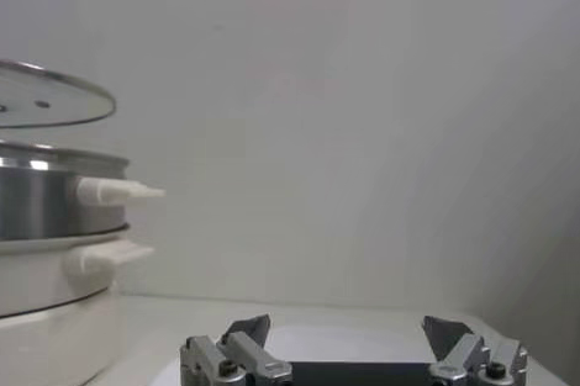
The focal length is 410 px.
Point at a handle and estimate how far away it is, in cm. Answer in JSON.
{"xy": [93, 259], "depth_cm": 34.3}
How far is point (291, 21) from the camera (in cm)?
67.5
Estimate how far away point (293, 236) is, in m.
0.71
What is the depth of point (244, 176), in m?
0.69
